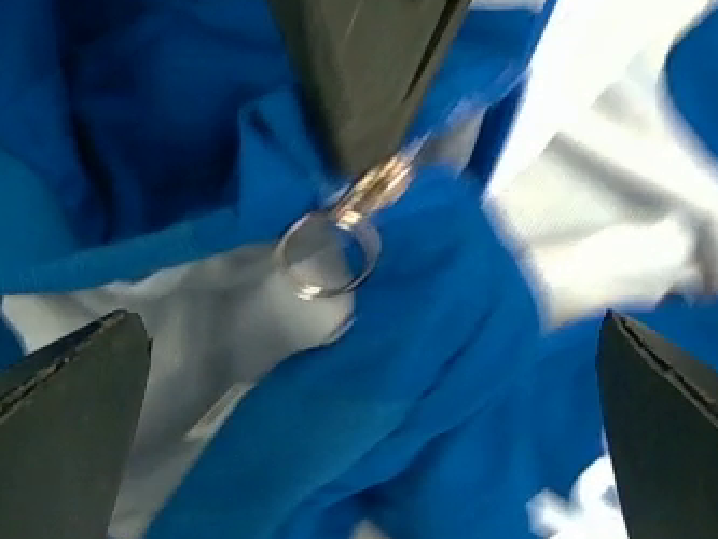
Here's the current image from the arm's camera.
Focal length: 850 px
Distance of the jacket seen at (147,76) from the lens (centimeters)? Maybe 28 cm.
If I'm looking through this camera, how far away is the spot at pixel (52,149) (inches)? The depth is 10 in.
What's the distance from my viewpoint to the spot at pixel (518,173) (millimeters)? The depth is 367 mm.
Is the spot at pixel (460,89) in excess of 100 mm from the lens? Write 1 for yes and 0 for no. 1
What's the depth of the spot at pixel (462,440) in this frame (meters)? Around 0.31 m.
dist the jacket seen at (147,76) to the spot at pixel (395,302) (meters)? Around 0.15 m.
